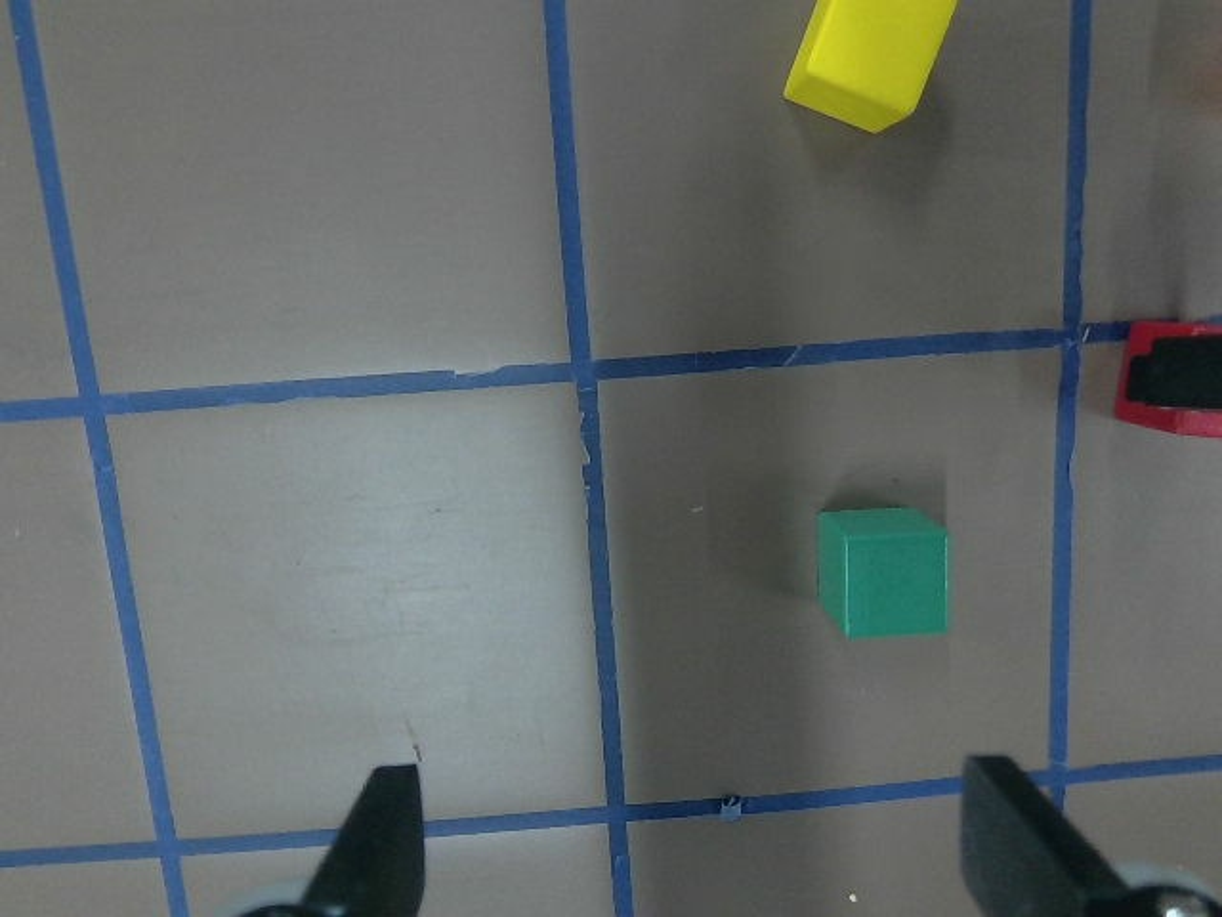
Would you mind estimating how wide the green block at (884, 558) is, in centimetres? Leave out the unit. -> 6.2
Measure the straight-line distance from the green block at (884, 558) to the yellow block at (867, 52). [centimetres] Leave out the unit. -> 21.8
